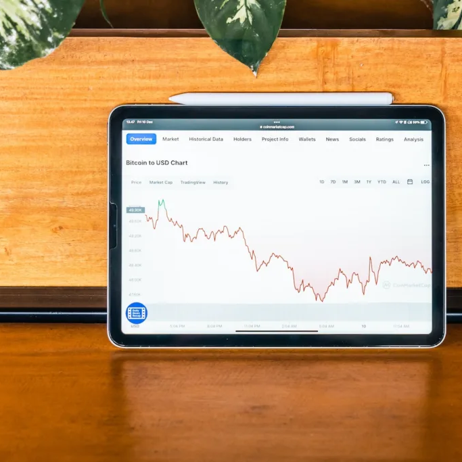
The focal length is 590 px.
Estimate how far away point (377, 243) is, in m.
0.436
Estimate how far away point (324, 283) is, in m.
0.435
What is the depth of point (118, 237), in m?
0.434
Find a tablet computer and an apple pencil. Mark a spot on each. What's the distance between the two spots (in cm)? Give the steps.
Tablet computer: at (276, 226), depth ≈ 43.7 cm
Apple pencil: at (283, 97), depth ≈ 44.3 cm
Offset across the image ≈ 9.7 cm
Depth offset = 44.3 − 43.7 = 0.6 cm
Distance = √(offset across the image² + depth offset²) = √(9.7² + 0.6²) = 9.7 cm
